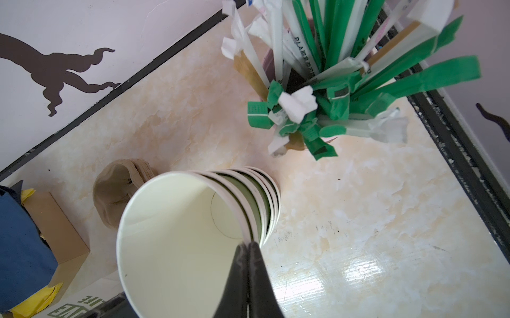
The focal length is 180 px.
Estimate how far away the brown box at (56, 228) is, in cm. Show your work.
Physical size ≈ 21.4 cm
Endpoints: (45, 192), (72, 280)
Size in pixels = √((72 - 45)² + (280 - 192)²) = 92 px
Distance = focal length · physical size / size in pixels = 180 · 21.4 / 92 = 41.9 cm
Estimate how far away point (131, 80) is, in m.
0.44
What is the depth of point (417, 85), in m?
0.11
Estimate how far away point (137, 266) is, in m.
0.12
